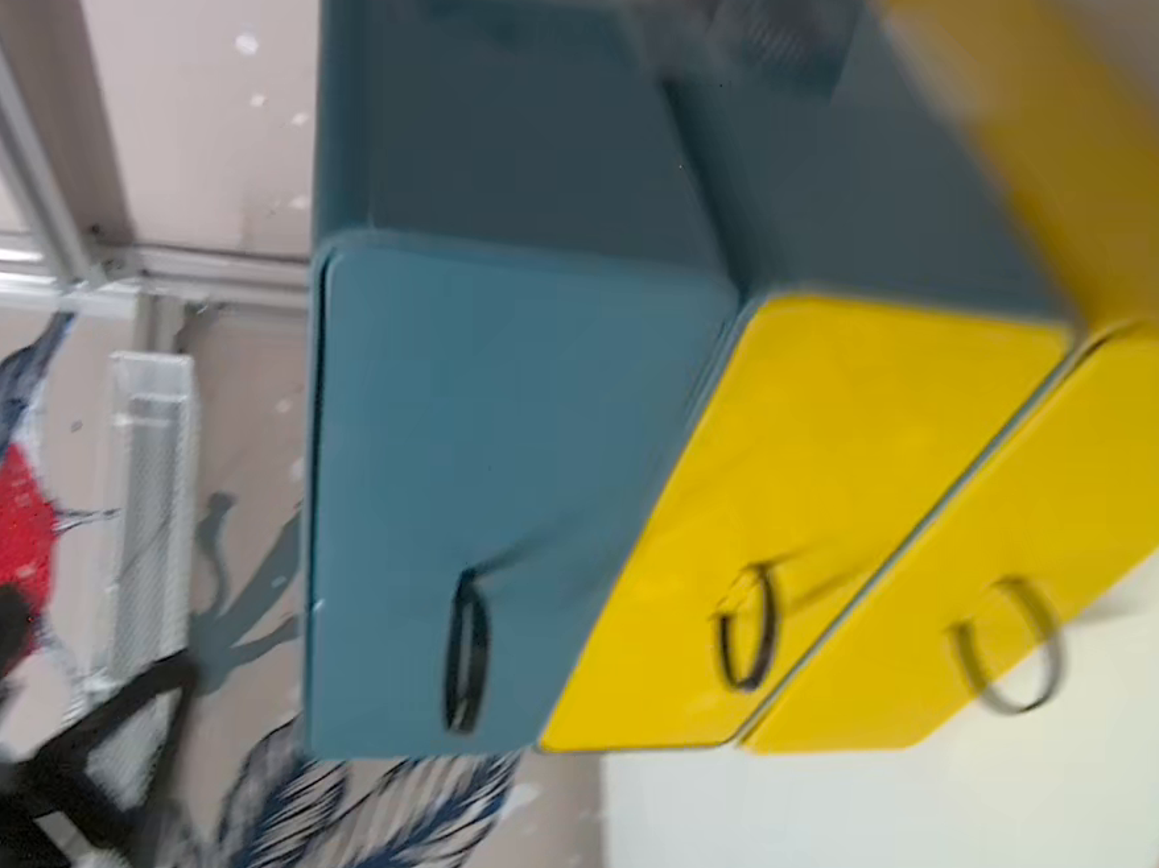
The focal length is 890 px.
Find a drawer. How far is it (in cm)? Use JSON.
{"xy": [453, 492], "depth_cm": 18.6}
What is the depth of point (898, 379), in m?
0.173
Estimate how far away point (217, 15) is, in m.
0.524
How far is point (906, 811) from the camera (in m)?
0.334
